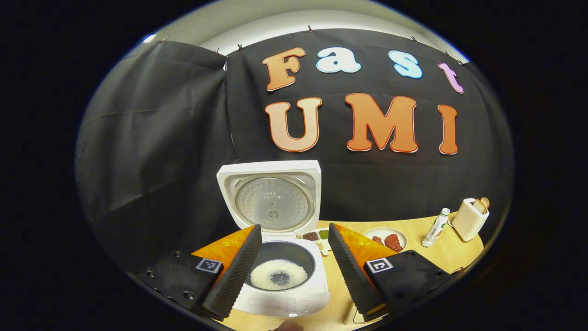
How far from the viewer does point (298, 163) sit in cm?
28.4

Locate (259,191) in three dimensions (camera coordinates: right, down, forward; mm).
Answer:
(-78, 60, 321)

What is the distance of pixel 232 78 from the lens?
758mm

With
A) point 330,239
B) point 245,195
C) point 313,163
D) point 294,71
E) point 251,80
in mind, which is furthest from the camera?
point 251,80

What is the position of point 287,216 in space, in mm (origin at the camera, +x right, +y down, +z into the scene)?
(-16, 132, 338)

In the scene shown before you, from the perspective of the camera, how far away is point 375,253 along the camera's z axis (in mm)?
77

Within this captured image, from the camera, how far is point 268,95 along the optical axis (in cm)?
72.6

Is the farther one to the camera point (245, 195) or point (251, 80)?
point (251, 80)

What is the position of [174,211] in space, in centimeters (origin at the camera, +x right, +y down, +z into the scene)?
(-56.3, 22.9, 49.0)

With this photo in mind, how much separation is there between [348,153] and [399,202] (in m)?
0.408

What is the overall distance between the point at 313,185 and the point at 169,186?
24.91 inches

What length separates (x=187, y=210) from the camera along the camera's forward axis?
22.43 inches

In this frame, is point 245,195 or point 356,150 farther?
point 356,150

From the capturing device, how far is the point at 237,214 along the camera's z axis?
1.166 feet

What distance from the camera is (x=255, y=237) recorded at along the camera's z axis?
0.122m

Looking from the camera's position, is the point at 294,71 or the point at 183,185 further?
the point at 294,71

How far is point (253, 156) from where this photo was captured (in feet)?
2.857

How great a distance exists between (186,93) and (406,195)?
1308mm

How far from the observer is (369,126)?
58.5 centimetres

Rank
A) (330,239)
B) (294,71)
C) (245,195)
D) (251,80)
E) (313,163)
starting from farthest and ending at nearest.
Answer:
(251,80) → (294,71) → (245,195) → (313,163) → (330,239)

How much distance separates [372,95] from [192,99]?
3.014ft

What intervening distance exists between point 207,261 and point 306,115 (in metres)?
0.718

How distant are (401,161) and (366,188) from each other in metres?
0.235
